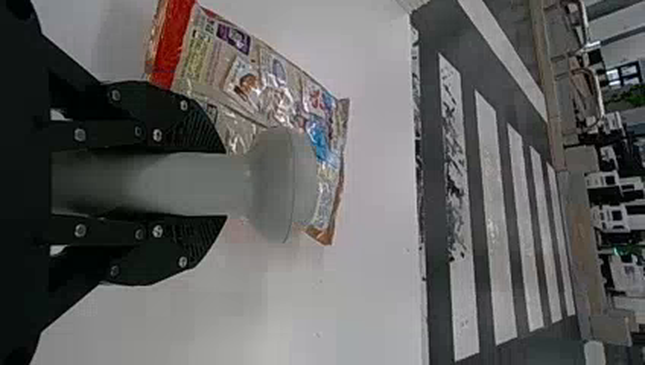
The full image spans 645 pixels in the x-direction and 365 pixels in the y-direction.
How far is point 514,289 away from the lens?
10.169 ft

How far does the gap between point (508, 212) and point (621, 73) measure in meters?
12.458

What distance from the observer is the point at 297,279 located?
34.3 centimetres

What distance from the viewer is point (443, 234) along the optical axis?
2.219 meters

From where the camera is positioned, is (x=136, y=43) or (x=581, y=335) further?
(x=581, y=335)

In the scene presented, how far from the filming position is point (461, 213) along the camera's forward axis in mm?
2493

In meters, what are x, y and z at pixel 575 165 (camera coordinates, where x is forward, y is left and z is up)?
(5.504, -4.169, 0.270)

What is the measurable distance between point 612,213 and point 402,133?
350.31 inches

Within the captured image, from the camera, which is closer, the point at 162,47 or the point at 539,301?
the point at 162,47

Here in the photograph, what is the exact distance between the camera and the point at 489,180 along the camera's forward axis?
119.40 inches

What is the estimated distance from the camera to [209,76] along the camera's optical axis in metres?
0.254

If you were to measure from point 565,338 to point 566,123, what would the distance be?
415.6 centimetres

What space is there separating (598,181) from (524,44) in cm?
413.0

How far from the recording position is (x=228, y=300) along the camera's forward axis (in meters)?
0.285

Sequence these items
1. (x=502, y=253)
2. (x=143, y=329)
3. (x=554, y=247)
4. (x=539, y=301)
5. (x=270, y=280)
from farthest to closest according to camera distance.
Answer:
(x=554, y=247)
(x=539, y=301)
(x=502, y=253)
(x=270, y=280)
(x=143, y=329)

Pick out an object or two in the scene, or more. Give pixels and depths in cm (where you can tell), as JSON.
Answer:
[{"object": "bag", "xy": [266, 84], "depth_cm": 29.5}, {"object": "scanner", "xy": [277, 183]}]

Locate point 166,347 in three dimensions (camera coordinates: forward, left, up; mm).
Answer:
(245, 120, -124)

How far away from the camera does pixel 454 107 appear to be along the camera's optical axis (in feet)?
8.852
